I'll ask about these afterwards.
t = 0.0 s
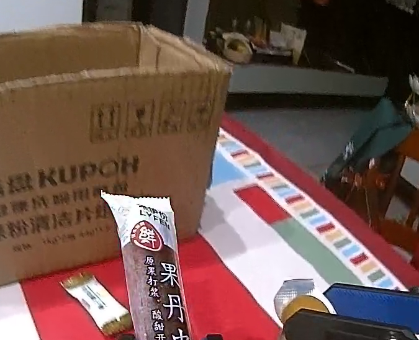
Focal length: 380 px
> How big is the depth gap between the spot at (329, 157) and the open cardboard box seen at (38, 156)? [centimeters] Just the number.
210.7
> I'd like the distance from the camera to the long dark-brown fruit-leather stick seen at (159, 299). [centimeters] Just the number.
11.5
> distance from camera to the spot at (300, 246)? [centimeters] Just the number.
34.4
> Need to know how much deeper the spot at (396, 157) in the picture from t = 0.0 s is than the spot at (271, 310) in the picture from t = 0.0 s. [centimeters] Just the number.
32.5
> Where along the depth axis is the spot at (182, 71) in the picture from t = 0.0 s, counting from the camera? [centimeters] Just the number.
22.3
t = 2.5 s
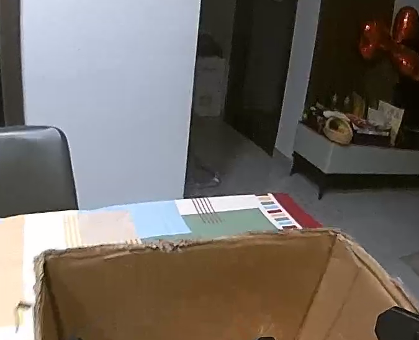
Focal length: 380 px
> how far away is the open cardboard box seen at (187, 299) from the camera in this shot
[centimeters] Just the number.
27.4
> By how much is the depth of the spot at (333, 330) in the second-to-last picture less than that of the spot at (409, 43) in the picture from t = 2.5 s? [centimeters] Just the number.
230.9
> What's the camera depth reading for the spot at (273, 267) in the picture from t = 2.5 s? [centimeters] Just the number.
28.7
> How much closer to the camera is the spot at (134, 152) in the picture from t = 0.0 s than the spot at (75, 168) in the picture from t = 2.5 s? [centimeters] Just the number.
108.7
